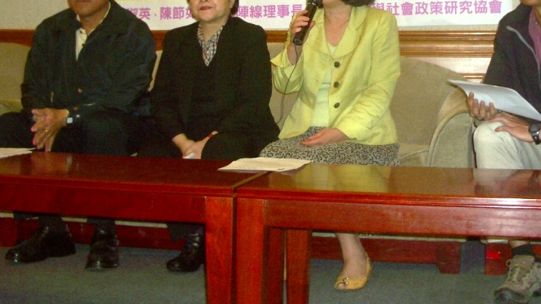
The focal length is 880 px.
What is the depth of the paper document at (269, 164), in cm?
262.2
